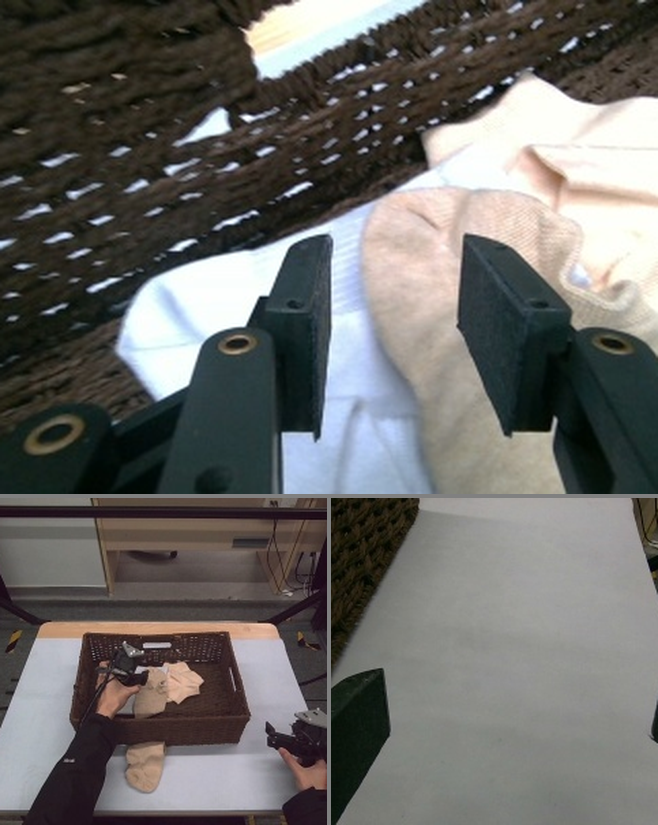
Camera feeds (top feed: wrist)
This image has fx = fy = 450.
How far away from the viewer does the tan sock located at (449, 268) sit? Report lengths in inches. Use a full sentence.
The tan sock located at (449, 268) appears at a camera distance of 5.6 in.
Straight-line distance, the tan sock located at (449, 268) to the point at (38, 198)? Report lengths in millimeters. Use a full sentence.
Measured in 3D, the distance from the tan sock located at (449, 268) to the point at (38, 198) is 123 mm.
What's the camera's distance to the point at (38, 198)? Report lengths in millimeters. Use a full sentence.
The depth of the point at (38, 198) is 130 mm.
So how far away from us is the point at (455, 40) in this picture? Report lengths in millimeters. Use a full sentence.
The point at (455, 40) sits 161 mm from the camera.
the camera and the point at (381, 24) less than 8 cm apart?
no
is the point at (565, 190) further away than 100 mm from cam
yes
